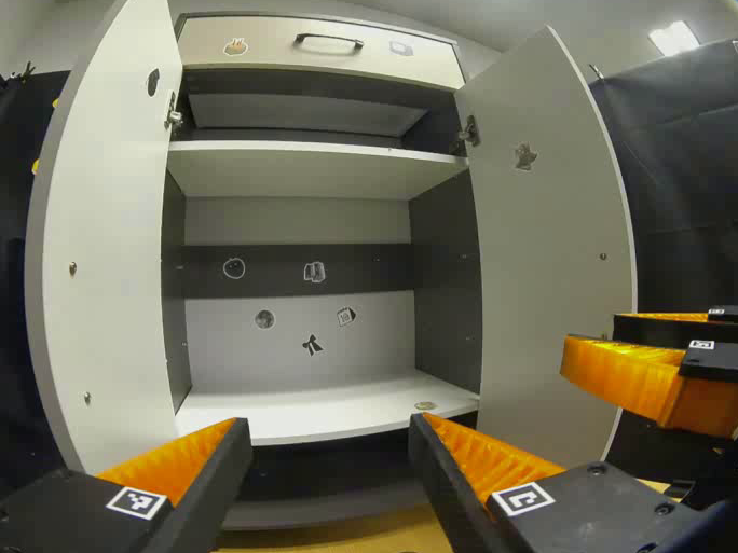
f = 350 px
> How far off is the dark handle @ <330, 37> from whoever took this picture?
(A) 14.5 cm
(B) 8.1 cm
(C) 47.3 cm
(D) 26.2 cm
C
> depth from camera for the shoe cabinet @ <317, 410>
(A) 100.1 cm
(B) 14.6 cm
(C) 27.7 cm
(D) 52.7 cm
D
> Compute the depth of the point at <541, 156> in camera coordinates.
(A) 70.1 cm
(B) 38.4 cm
B
